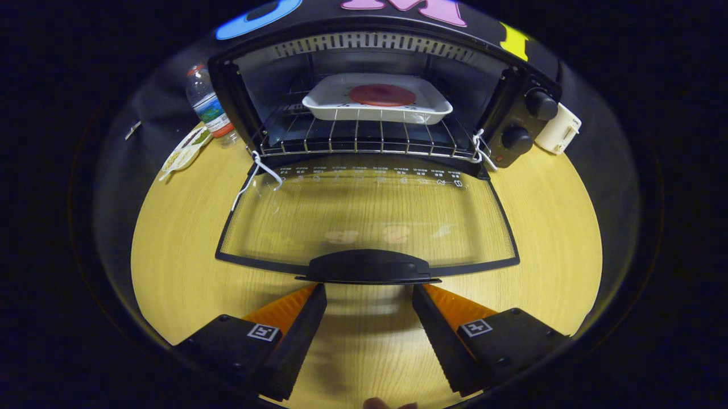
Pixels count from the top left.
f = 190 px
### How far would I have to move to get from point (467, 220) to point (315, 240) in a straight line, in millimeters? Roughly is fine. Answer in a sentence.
Measured point to point, point (467, 220) and point (315, 240) are 152 mm apart.

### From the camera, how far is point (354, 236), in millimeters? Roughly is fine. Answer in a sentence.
The distance between the camera and point (354, 236) comes out to 165 mm.

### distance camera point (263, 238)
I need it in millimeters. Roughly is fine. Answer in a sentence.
Seen from the camera, point (263, 238) lies at a depth of 161 mm.

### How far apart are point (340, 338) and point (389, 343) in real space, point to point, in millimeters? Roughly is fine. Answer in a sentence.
A straight line from point (340, 338) to point (389, 343) would be 41 mm long.

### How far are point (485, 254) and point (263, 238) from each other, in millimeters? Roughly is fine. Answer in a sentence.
The Euclidean distance from point (485, 254) to point (263, 238) measures 221 mm.

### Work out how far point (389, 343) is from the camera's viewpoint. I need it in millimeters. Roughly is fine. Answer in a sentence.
The distance between the camera and point (389, 343) comes out to 115 mm.

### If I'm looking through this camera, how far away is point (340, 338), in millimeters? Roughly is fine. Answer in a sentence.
The z-distance from the camera to point (340, 338) is 118 mm.

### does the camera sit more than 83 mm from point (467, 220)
yes

